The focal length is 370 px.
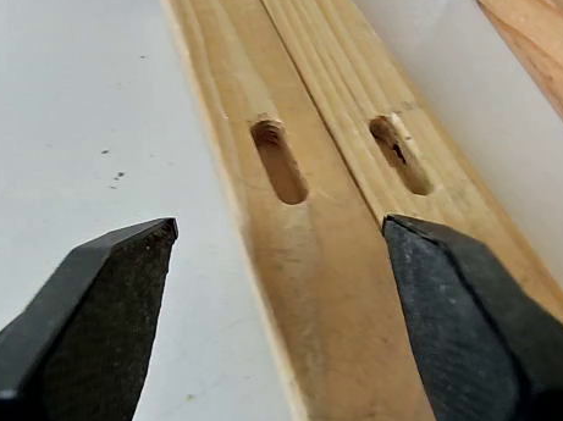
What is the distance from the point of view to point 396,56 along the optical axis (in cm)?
17.5

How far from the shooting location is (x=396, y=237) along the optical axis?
0.299 ft

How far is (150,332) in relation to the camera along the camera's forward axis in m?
0.082

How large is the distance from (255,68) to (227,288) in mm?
83

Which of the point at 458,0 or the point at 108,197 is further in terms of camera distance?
the point at 458,0

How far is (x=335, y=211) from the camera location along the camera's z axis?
0.115 metres

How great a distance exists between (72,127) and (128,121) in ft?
0.066

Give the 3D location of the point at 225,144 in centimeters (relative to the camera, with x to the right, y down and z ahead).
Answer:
(-1.9, -2.2, 12.3)

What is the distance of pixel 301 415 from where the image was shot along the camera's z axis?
0.289 feet

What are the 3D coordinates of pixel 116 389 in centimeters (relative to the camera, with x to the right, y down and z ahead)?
(-3.0, 3.3, 6.8)

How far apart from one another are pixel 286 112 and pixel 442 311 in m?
0.086

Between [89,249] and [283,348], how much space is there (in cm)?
5.2

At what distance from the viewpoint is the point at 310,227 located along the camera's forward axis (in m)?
0.111

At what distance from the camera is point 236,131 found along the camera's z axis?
0.413 feet

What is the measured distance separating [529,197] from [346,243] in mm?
83

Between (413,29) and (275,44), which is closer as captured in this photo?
(275,44)

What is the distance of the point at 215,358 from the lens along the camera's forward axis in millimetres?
103

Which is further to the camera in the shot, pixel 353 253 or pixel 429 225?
pixel 353 253

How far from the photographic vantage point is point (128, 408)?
7.3cm

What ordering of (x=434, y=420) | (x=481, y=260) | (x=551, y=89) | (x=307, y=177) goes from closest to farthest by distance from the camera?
1. (x=481, y=260)
2. (x=434, y=420)
3. (x=307, y=177)
4. (x=551, y=89)

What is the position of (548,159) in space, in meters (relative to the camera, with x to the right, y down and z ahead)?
(0.109, -0.021, 0.155)

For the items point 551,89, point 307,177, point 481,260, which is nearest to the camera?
point 481,260

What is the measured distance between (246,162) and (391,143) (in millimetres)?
52
